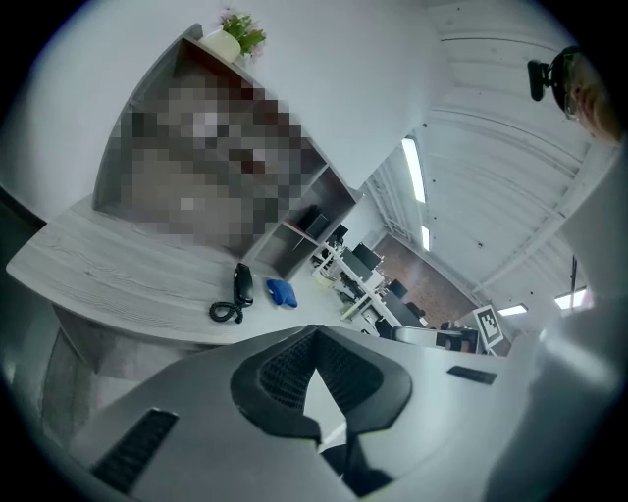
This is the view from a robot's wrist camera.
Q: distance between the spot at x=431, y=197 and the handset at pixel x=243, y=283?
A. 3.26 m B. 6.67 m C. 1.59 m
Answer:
A
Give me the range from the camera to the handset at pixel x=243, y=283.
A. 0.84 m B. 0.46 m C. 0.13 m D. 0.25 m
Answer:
B
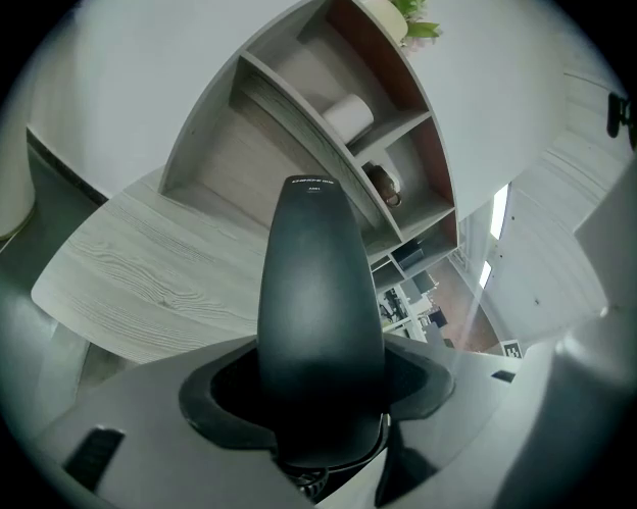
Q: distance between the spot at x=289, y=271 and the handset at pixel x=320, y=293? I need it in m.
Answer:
0.02 m
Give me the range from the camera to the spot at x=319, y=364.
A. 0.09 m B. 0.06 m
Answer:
B
